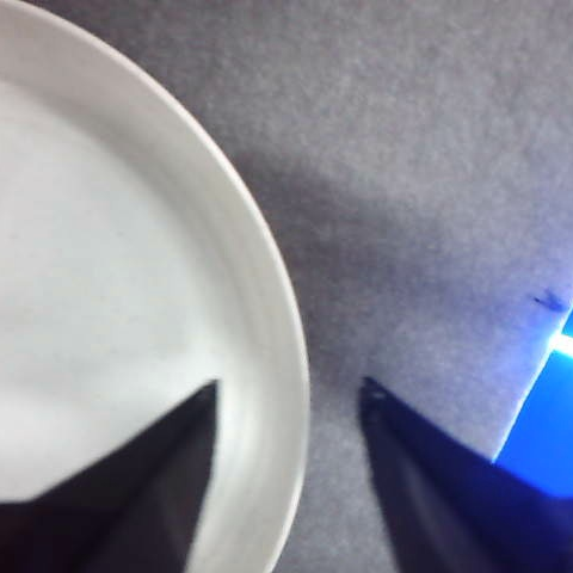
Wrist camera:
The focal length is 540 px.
Find the gripper displacement, left-right and up-down in the camera view, that aligns it with the plate near (94, 273). [cm] Use signs: + is right and down.
Answer:
[-5.5, -2.2]
Report the distance the plate near (94, 273) lies ahead of the fingertips along the gripper's heading. [cm]
Answer:
2.9
